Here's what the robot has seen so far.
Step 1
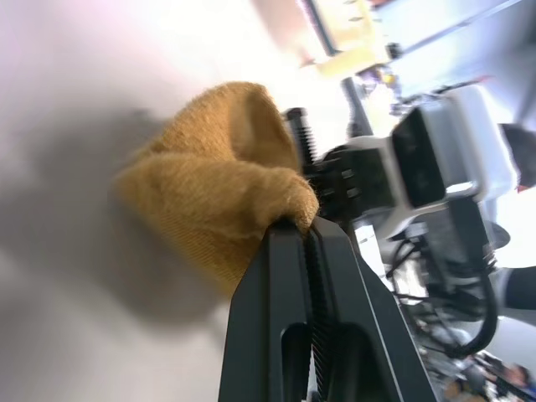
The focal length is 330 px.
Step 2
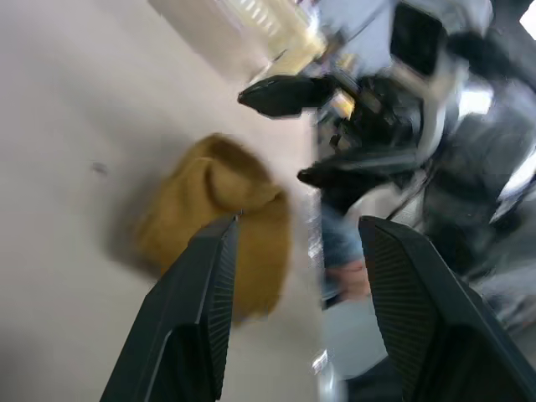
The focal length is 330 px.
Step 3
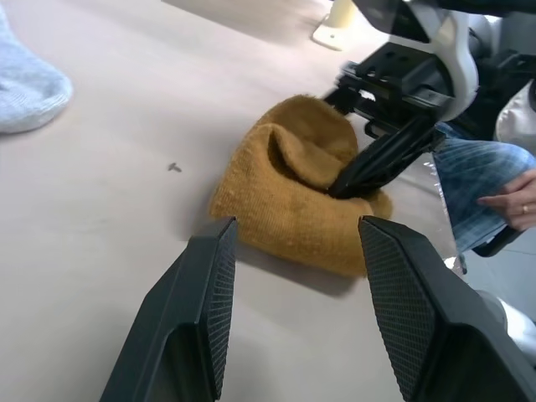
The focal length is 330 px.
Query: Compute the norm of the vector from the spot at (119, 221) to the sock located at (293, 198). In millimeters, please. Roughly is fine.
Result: Approximately 79 millimetres.
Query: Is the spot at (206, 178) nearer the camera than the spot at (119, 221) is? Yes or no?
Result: No.
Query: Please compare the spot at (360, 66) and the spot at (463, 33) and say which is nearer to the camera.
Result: The spot at (463, 33).
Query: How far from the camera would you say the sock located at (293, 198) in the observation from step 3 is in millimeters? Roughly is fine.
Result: Approximately 154 millimetres.
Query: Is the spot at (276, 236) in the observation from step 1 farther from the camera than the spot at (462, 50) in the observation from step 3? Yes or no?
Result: No.
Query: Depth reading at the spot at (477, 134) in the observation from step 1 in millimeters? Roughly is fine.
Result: Approximately 119 millimetres.
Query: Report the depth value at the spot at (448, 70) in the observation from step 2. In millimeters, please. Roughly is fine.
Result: Approximately 189 millimetres.
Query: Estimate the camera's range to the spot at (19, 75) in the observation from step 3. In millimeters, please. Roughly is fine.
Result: Approximately 188 millimetres.
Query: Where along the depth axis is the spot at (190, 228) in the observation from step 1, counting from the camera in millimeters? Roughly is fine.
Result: Approximately 102 millimetres.
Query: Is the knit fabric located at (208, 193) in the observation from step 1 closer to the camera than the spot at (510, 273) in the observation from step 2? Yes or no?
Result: Yes.
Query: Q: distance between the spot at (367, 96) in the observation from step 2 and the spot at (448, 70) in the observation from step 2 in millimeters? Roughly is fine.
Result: Approximately 47 millimetres.
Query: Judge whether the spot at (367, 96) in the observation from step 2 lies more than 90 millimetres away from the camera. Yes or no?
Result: Yes.
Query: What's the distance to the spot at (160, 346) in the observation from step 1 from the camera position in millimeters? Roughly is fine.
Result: Approximately 115 millimetres.
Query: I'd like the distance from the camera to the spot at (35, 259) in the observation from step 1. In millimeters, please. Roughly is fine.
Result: Approximately 92 millimetres.
